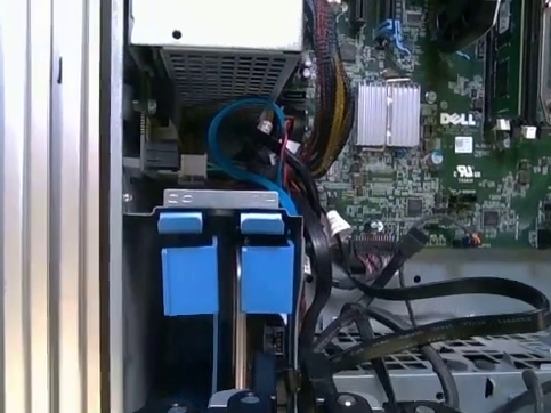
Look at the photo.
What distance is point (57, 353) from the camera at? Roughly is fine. 0.31 m.
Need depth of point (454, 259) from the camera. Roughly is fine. 0.34 m.
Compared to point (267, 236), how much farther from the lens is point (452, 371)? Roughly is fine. 0.07 m.
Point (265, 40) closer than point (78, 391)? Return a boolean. True
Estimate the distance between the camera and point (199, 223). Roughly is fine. 0.17 m.
